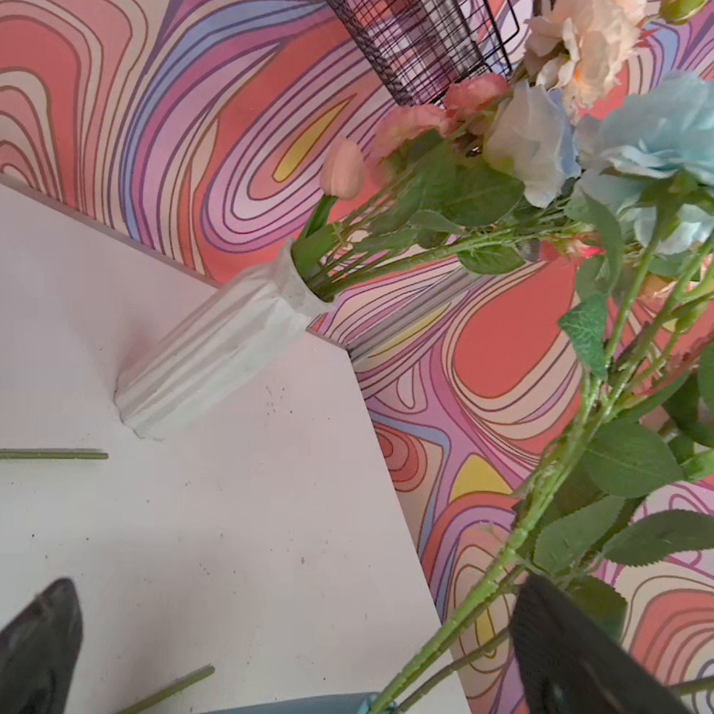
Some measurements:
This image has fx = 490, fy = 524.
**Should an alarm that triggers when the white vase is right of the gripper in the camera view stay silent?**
Yes.

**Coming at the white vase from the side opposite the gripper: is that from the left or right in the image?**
Left.

